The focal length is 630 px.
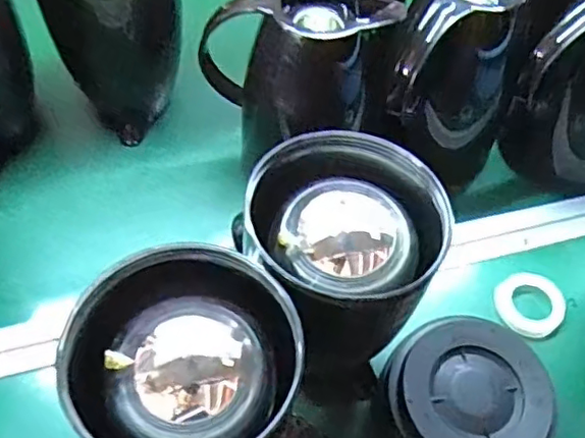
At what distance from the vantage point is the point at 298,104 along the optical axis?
20.65 inches

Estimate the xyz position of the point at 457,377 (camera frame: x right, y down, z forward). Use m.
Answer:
(0.123, 0.119, 0.467)

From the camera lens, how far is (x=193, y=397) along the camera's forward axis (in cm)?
36.3

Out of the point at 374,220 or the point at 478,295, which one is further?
the point at 478,295

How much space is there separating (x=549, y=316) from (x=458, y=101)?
0.213 meters

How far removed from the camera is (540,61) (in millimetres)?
534

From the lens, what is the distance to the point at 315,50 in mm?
495

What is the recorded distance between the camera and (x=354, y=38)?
1.636 feet

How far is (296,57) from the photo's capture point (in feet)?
1.624

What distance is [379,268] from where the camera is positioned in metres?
0.407

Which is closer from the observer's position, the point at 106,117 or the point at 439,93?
the point at 439,93

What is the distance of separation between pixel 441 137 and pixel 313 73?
169mm

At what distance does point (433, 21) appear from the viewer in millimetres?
496

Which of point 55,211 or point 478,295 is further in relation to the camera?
point 55,211

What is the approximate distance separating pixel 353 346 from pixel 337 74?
227 millimetres

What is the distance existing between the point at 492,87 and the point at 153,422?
0.409 m

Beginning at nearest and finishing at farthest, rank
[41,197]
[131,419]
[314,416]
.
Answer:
[131,419], [314,416], [41,197]

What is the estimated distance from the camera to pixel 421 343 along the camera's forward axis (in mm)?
476

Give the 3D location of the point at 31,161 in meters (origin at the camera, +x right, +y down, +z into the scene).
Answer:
(-0.261, -0.058, 0.628)

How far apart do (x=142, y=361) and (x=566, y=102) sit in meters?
0.466

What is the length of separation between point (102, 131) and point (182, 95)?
0.300 feet

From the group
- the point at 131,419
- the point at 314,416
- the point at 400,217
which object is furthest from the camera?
the point at 314,416

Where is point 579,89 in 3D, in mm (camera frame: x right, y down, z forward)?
(269, -122, 585)
